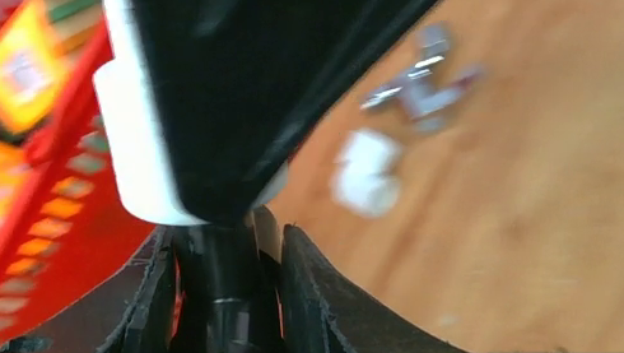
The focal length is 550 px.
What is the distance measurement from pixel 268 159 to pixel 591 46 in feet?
1.223

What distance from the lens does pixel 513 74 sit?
1.386ft

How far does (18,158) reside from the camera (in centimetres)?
42.0

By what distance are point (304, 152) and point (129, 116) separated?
1.299 ft

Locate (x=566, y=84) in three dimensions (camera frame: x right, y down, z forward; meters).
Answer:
(0.172, -0.063, 0.401)

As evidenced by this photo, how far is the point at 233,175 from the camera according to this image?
0.312 ft

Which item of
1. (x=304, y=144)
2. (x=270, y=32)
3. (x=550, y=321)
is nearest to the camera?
(x=270, y=32)

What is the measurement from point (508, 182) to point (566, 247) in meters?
0.056

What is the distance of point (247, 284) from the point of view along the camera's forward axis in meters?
0.099

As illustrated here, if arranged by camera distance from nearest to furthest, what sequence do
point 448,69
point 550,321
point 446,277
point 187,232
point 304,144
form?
1. point 187,232
2. point 550,321
3. point 446,277
4. point 448,69
5. point 304,144

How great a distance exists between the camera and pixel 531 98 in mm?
411

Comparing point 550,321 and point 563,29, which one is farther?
point 563,29

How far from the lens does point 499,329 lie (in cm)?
37.7

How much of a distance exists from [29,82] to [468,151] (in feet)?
1.119

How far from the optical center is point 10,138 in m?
0.462

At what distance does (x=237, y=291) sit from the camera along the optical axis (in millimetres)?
96

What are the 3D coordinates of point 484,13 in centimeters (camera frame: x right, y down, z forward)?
(13.3, -12.8, 44.9)

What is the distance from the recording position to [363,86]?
1.600ft

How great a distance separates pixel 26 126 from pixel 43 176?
6.78 inches

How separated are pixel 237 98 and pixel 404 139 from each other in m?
0.377

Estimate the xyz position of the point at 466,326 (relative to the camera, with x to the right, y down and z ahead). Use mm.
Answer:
(102, 101, 388)

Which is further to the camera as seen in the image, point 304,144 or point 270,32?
point 304,144

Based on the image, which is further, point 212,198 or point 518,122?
point 518,122
